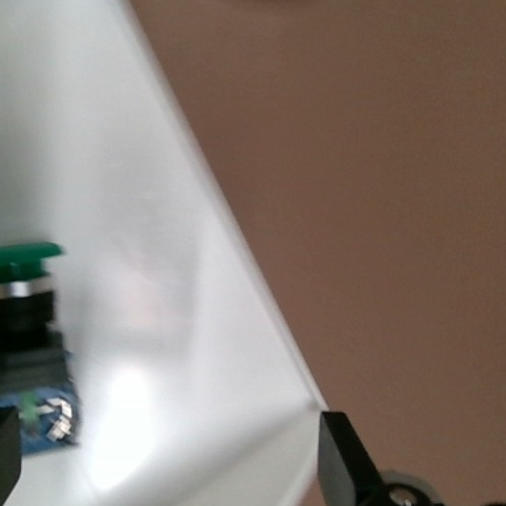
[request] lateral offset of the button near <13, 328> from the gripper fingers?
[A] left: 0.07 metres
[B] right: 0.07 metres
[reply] [A]
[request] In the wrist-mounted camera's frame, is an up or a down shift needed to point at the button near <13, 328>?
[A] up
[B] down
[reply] [A]
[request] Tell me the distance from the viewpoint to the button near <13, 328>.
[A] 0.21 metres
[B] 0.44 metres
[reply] [A]
